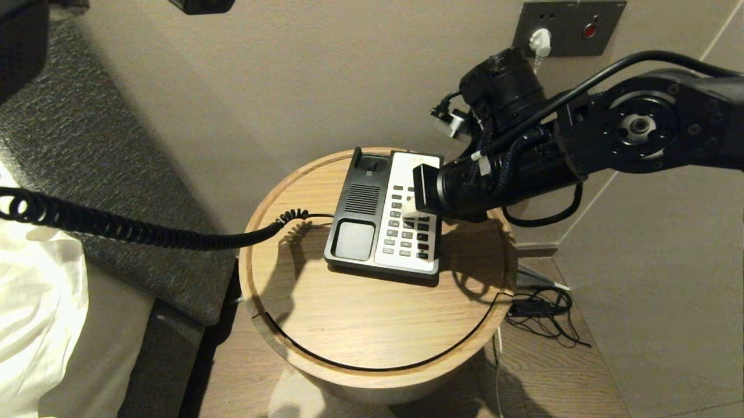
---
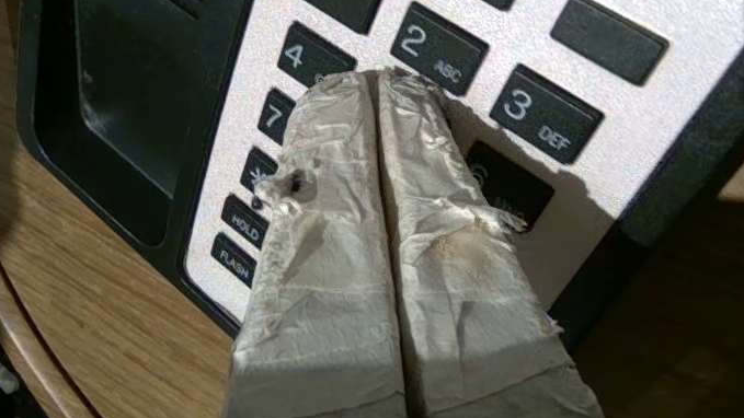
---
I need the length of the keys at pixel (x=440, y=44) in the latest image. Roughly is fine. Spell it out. fourteen millimetres
